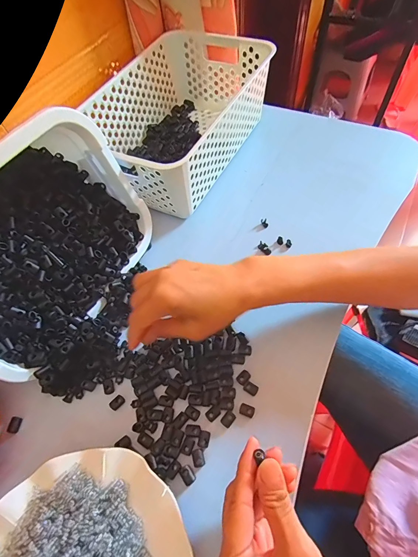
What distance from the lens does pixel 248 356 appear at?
0.328 meters

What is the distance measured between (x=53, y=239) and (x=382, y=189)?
23.97 inches

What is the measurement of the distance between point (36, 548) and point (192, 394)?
0.170 m

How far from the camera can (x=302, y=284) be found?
0.272 metres

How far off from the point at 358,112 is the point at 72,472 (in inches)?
72.57

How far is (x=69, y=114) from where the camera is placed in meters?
0.285

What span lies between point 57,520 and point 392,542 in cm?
32.6

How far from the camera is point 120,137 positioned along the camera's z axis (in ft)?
1.592

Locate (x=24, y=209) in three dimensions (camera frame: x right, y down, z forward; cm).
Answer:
(-20.6, -7.7, 32.6)

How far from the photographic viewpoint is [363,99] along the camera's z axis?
1.510 m

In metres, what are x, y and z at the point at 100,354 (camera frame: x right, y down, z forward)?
(-0.123, 0.086, 0.332)

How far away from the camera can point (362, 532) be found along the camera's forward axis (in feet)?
1.055

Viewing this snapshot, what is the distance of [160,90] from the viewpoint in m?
0.524

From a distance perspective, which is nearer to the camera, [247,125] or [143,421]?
[143,421]

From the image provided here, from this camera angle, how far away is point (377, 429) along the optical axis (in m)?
0.403

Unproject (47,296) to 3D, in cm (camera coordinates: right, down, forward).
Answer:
(-18.2, 2.1, 32.9)

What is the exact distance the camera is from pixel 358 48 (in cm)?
122.3

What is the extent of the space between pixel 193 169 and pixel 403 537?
0.468m

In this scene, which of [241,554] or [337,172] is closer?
[241,554]

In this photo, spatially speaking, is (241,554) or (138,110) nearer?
(241,554)

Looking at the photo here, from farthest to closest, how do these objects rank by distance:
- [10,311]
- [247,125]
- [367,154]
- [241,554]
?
[367,154]
[247,125]
[10,311]
[241,554]

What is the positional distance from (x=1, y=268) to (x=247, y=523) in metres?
0.324

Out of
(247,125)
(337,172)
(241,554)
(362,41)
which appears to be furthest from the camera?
(362,41)
